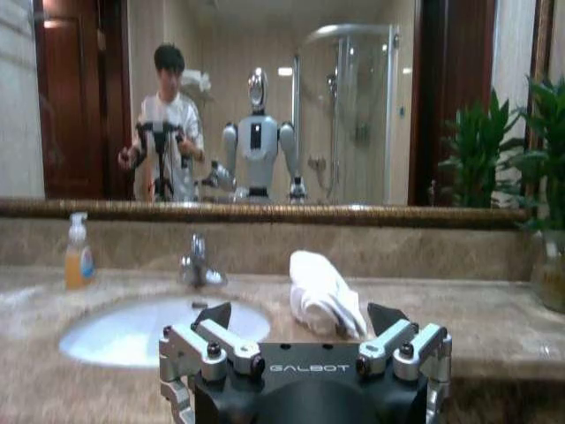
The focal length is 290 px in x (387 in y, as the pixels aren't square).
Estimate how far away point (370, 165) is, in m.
3.078
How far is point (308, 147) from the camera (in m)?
3.211
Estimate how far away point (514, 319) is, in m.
0.653
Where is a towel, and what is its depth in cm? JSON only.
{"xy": [324, 294], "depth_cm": 58.3}
